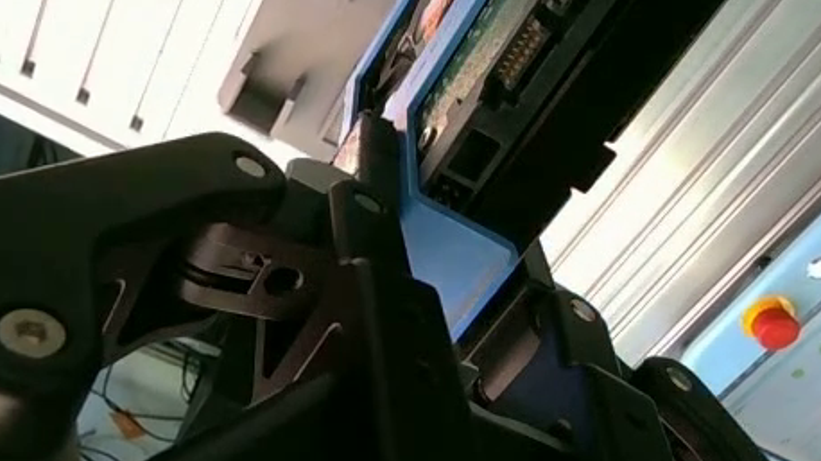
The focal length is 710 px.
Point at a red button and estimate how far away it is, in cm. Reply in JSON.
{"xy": [773, 327], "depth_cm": 48.4}
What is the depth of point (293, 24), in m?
0.446
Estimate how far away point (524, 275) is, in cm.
14.0
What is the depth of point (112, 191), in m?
0.093
